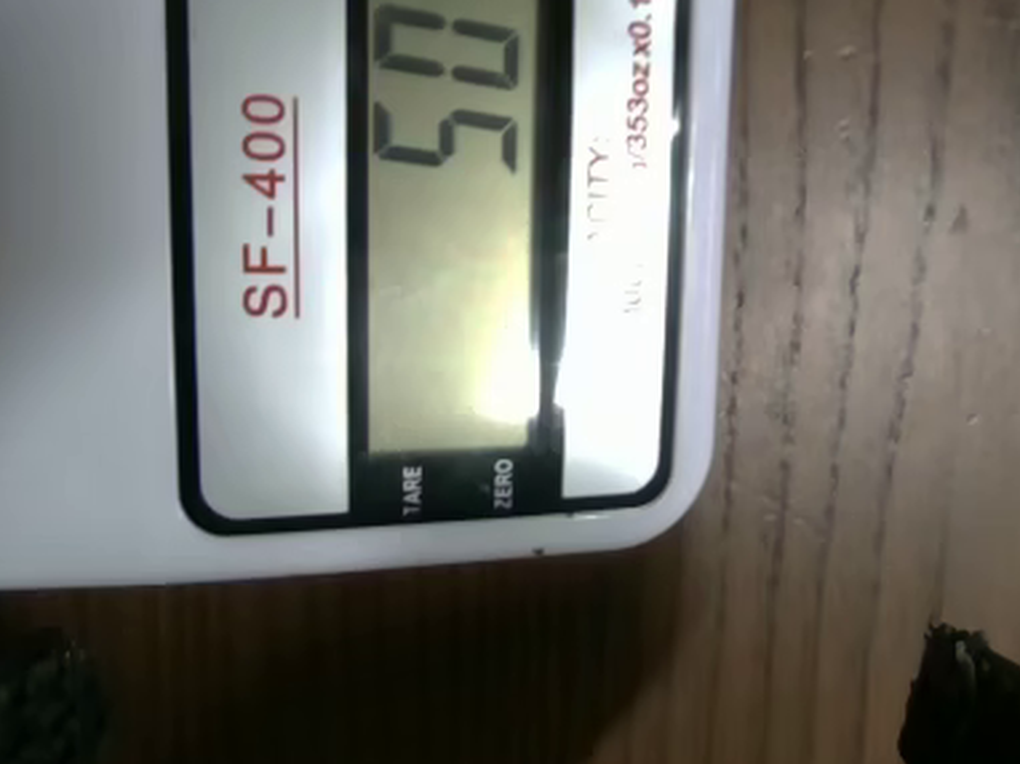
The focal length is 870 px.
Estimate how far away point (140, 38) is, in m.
0.083
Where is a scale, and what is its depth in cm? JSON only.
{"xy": [255, 313], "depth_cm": 9.0}
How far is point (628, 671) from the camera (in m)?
0.126
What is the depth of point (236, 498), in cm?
9.1
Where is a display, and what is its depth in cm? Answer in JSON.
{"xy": [449, 185], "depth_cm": 9.4}
